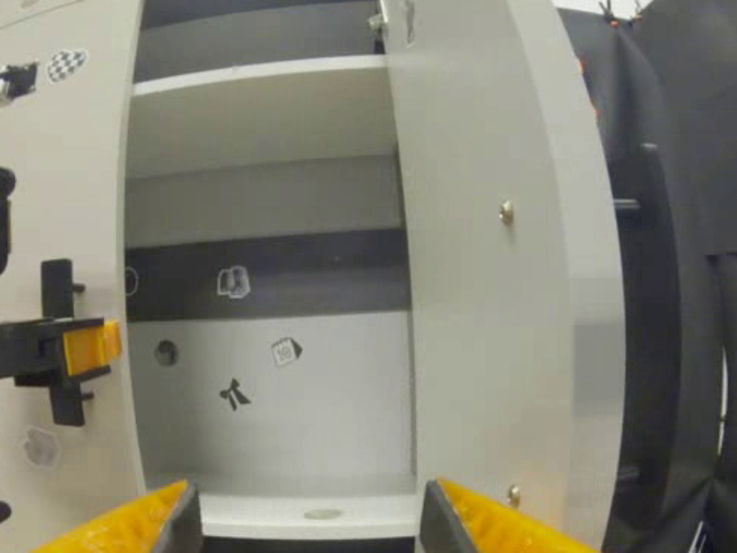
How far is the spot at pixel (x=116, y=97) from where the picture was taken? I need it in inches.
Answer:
14 in.
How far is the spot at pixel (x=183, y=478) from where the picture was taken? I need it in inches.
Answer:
22 in.
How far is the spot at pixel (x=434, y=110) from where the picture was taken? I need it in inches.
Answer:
9 in.
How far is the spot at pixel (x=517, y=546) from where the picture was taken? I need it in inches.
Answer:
4 in.
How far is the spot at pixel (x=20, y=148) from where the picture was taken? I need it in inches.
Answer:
14 in.
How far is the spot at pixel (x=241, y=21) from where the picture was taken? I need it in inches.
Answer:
19 in.
